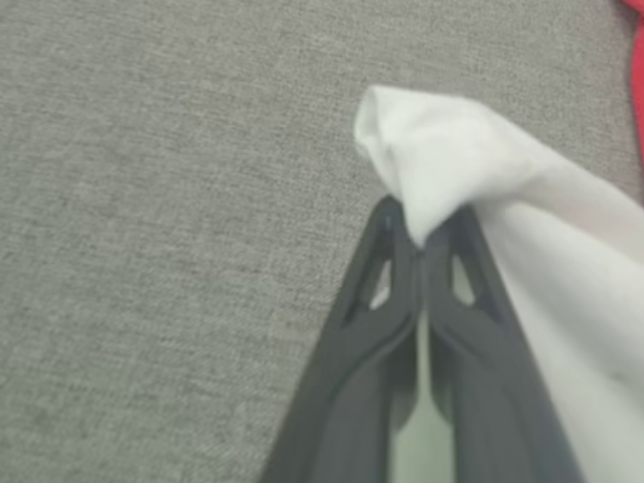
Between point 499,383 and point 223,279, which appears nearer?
point 499,383

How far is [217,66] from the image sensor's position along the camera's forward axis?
215 millimetres

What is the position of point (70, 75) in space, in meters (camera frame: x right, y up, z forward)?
(-0.069, 0.047, 0.208)

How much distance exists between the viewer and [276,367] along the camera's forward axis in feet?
0.518

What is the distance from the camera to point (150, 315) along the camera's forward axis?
0.537ft

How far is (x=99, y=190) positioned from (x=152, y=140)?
0.020 metres

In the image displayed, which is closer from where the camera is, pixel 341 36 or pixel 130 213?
pixel 130 213

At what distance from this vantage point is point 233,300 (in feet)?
0.548

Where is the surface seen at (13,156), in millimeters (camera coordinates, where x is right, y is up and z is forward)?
(-75, 22, 188)

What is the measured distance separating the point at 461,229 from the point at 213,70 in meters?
0.140

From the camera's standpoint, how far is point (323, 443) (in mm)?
68

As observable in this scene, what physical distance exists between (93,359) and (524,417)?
4.37 inches

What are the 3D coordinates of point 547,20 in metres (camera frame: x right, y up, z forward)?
(0.087, 0.086, 0.257)

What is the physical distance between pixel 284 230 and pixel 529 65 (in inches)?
4.47

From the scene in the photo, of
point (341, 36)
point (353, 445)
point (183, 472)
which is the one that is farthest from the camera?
point (341, 36)

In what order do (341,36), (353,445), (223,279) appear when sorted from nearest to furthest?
(353,445), (223,279), (341,36)

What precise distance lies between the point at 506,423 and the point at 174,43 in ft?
0.600

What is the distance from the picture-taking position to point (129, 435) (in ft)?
0.489

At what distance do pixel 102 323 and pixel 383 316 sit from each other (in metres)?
0.097

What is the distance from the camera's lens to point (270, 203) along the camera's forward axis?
184 mm

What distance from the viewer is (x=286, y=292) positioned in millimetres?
169

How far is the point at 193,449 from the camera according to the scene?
0.148m

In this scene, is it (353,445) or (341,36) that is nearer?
(353,445)
